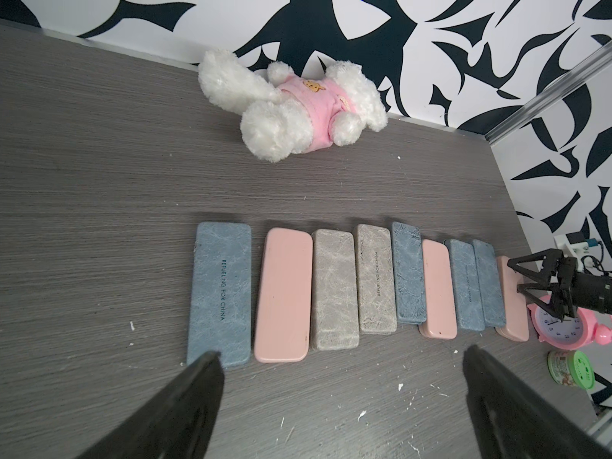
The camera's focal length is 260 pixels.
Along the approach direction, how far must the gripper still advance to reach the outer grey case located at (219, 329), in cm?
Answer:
14.8 centimetres
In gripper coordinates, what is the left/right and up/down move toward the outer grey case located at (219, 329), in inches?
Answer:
5.4 inches left; 5.8 inches down
